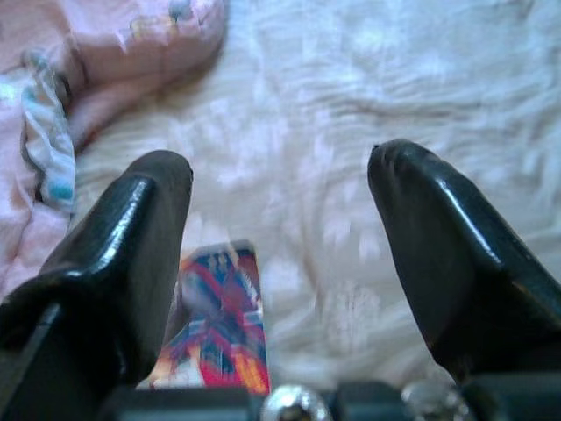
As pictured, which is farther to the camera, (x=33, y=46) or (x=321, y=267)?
(x=33, y=46)

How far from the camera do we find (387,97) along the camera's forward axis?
1.602 ft

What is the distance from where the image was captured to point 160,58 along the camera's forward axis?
0.510 metres

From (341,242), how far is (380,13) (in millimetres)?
443

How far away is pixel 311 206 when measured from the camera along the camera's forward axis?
404mm

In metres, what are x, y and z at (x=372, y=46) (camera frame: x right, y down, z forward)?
(0.154, -0.258, 0.552)

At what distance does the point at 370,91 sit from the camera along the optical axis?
498mm

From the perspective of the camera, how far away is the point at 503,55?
0.510 metres

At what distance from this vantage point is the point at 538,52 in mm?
504

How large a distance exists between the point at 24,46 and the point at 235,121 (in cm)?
40.5

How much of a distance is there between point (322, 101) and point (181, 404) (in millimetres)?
490

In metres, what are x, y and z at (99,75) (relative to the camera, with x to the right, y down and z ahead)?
(-0.255, -0.191, 0.503)

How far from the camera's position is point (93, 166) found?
0.459 metres

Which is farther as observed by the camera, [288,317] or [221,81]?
[221,81]

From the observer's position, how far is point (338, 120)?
18.62 inches

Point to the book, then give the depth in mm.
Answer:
(220, 325), 328 mm

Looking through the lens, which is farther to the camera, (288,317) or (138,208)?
(288,317)

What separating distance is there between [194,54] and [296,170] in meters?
0.259
